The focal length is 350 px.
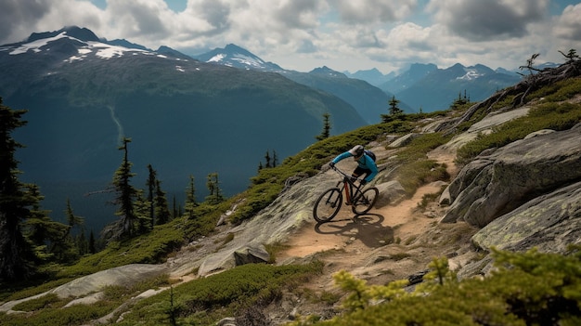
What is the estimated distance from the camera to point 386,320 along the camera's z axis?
12.0 feet

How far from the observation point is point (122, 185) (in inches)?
1887

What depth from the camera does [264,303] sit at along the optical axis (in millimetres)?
10117

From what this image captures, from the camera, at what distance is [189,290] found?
11992 mm

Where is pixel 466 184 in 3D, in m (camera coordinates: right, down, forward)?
(6.93, 0.84, 13.83)

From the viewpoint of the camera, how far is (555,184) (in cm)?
962

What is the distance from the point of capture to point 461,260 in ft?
30.2

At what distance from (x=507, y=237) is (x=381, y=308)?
6.14m

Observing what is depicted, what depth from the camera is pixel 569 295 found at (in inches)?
127

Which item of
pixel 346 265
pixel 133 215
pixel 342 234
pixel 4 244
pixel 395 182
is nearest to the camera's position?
pixel 346 265

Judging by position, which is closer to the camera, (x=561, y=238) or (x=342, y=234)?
(x=561, y=238)

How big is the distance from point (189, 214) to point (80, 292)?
17053 millimetres

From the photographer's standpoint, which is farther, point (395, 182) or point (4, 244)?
point (4, 244)

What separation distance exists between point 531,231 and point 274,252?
31.7 feet

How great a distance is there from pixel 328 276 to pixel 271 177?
75.3ft

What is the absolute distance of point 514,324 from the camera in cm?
328

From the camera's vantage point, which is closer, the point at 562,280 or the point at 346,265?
the point at 562,280

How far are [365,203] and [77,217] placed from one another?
65.6 m

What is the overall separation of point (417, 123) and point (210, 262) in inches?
1341

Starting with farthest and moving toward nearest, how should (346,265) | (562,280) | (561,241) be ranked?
(346,265)
(561,241)
(562,280)

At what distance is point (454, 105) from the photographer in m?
58.3

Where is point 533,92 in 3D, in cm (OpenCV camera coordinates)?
(1752, -509, 2534)

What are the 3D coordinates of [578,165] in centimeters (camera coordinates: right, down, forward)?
(752, 7, 916)
